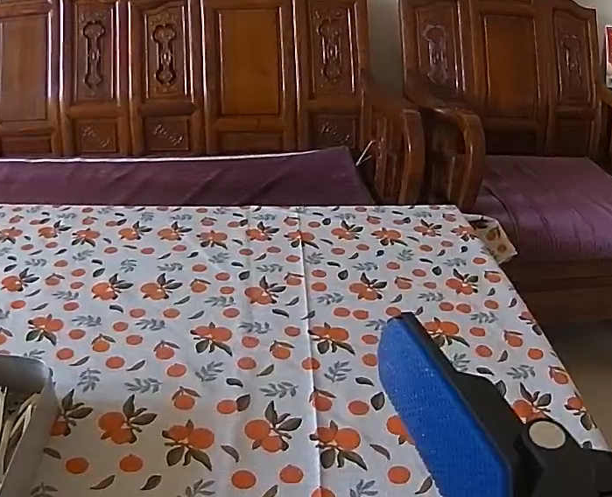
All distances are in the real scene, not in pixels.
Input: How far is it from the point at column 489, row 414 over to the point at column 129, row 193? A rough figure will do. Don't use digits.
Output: one hundred twenty-five centimetres
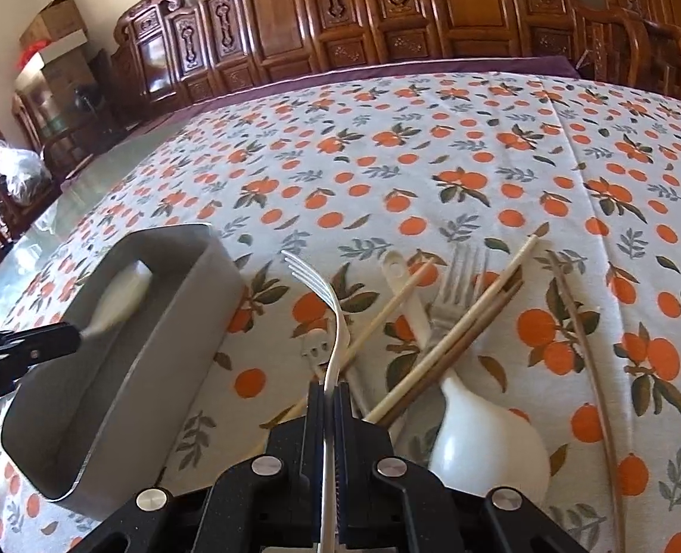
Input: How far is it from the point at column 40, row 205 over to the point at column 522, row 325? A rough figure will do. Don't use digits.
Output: two hundred one centimetres
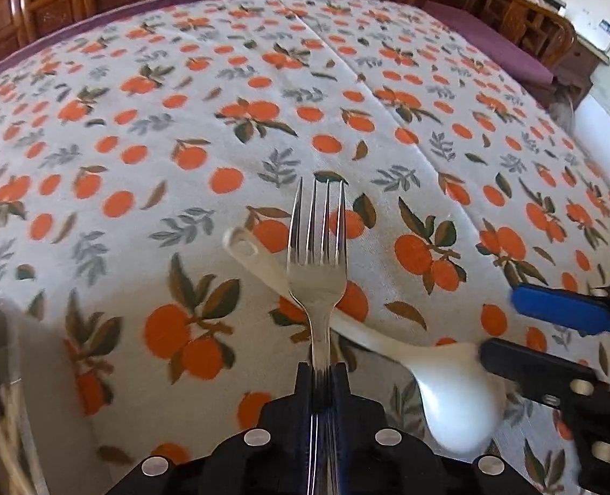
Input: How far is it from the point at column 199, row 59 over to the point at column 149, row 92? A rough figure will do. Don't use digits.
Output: seven centimetres
